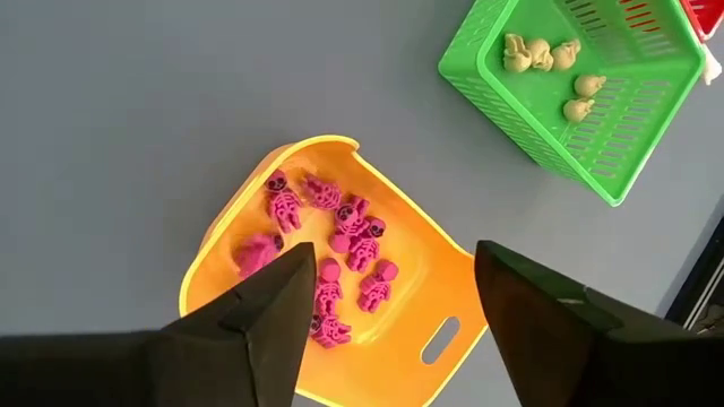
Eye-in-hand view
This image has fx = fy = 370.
Is the claw currently positioned left of the green tray at (641, 46)?
1: Yes
2: No

1: Yes

The gripper should line up with the pink skeleton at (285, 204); which way should it move sideways?
1: left
2: right

1: left

Which vertical image direction gets the gripper lined up with the green tray at (641, 46)?
1: up
2: down

1: up

